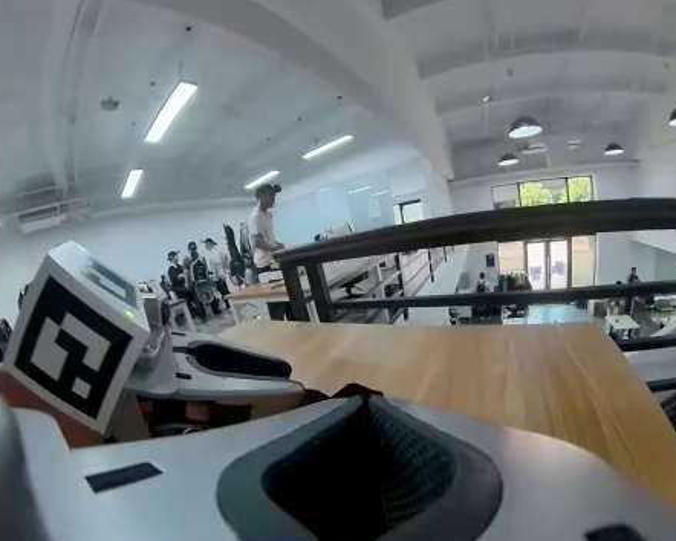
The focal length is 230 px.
farther of the spot at 169,164 and the spot at 430,257: the spot at 169,164
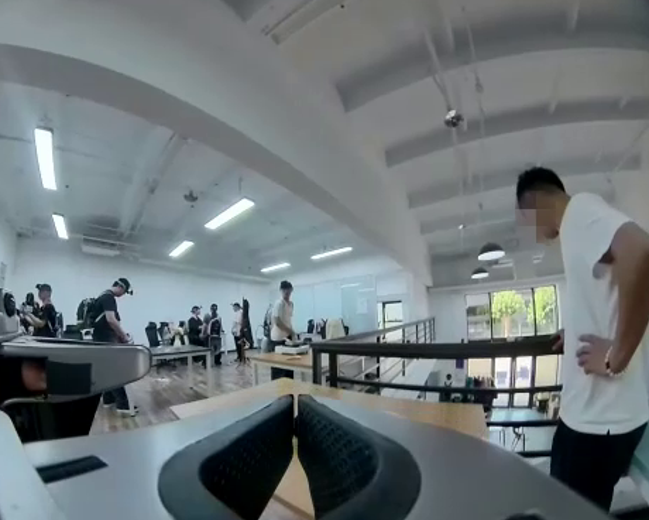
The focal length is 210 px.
farther of the spot at 390,187 and the spot at 453,256: the spot at 453,256
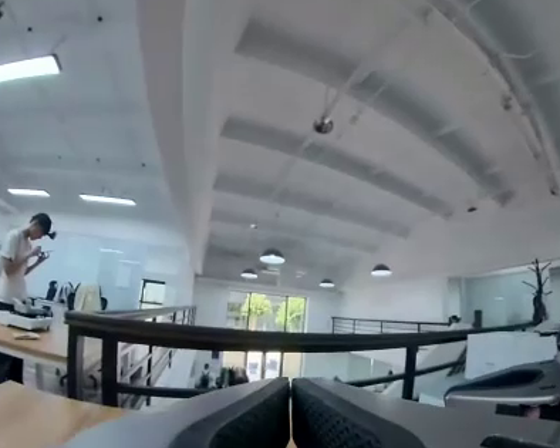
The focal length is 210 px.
farther of the spot at 378,103 and the spot at 307,196: the spot at 307,196
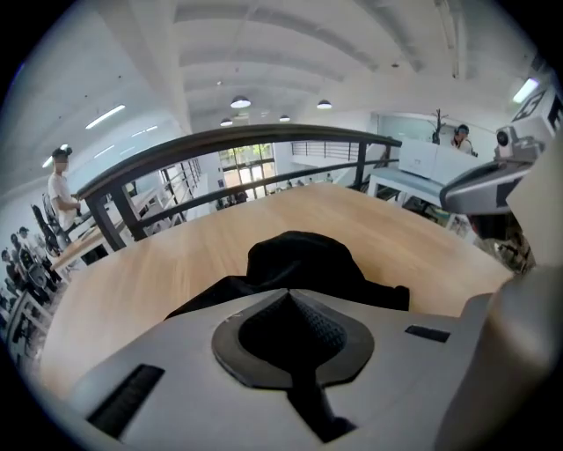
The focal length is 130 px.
farther of the spot at 371,230 and the spot at 281,128: the spot at 281,128
